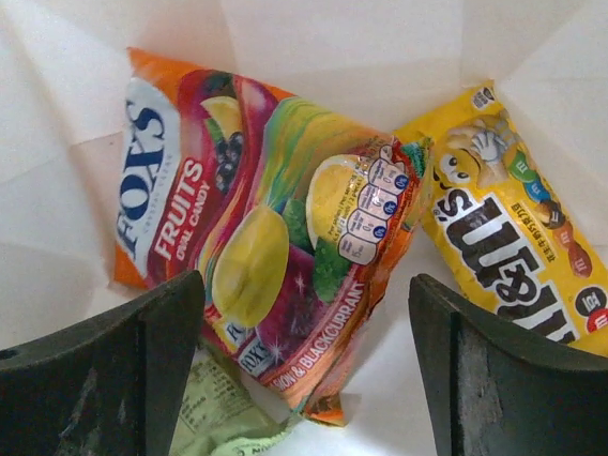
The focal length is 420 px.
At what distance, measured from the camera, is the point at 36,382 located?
65mm

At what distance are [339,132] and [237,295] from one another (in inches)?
2.82

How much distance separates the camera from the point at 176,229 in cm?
17.6

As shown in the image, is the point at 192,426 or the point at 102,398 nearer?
the point at 102,398

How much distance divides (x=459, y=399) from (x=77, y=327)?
0.291 ft

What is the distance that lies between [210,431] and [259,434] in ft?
0.063

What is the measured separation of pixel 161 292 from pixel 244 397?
80 mm

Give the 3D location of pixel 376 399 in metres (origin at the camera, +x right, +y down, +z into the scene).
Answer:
(0.032, 0.077, 0.187)

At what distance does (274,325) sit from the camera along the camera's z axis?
0.159 m

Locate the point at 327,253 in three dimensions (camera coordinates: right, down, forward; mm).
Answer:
(8, 8, 142)

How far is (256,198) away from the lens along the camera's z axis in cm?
15.5

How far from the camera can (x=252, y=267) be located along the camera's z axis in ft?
0.513

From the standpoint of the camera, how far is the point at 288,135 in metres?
0.148

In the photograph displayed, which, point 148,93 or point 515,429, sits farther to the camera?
point 148,93

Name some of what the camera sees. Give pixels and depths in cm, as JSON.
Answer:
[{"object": "green packet", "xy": [213, 431], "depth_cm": 16.6}]

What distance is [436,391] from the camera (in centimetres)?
11.2

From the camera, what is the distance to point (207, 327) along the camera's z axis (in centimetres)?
17.6

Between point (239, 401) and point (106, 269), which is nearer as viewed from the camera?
point (239, 401)
